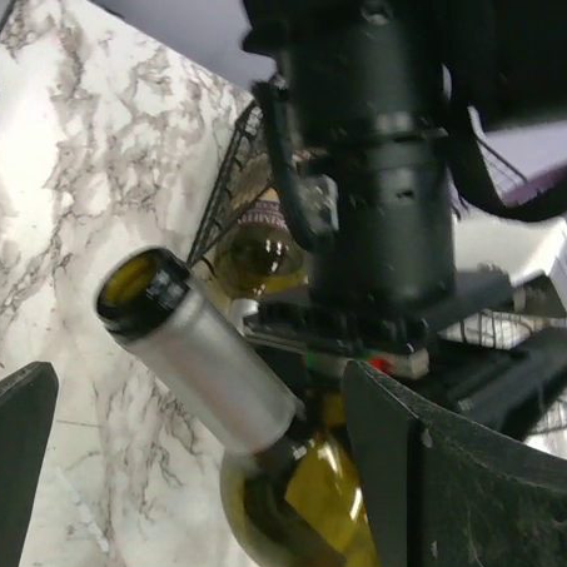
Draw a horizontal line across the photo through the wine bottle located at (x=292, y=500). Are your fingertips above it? yes
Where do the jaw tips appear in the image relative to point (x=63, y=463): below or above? above
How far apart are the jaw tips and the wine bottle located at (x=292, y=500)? approx. 5.9 centimeters
